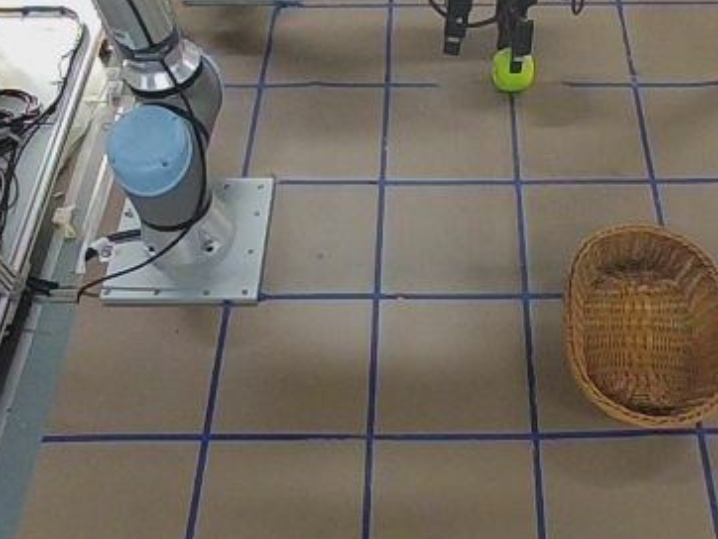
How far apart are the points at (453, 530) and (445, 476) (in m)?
0.076
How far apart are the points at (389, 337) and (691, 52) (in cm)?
86.9
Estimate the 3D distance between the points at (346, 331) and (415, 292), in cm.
13.0
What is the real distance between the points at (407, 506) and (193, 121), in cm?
64.5
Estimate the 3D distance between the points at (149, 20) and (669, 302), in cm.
85.5
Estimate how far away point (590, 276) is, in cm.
116.8
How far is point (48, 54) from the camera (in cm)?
243.9
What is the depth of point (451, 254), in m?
1.225
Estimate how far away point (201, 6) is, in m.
1.534
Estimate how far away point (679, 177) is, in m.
1.301
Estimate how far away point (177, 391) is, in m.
1.103
